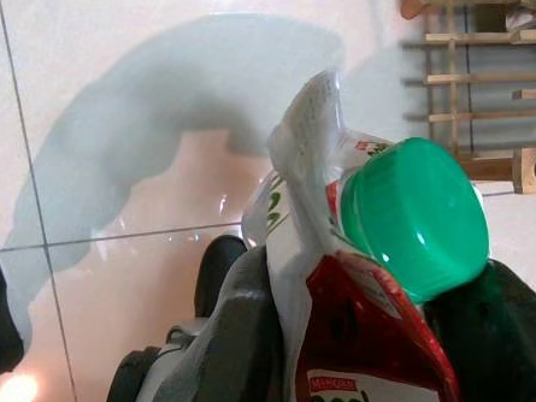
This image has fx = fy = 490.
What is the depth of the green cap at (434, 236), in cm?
7.8
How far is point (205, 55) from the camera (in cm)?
59.5
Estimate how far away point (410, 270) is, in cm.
7.4
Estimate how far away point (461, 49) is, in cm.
63.7
